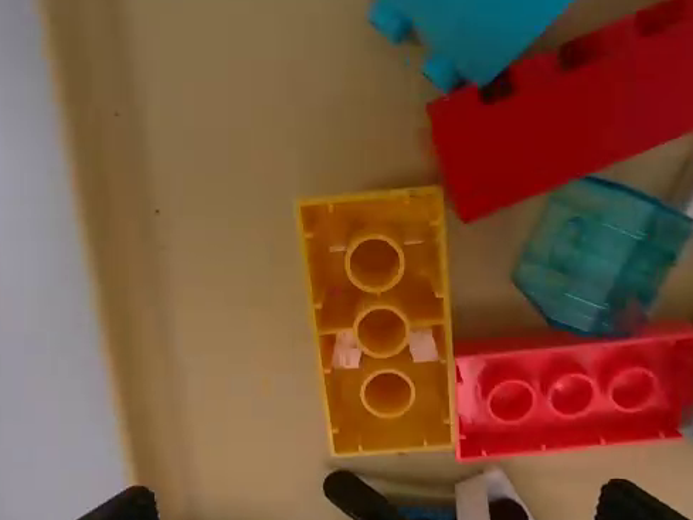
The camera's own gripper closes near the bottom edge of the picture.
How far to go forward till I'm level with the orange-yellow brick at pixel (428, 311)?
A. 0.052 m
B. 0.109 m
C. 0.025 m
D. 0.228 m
A
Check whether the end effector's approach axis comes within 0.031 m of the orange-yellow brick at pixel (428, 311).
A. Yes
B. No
A
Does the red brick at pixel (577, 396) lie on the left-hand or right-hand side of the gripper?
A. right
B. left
A
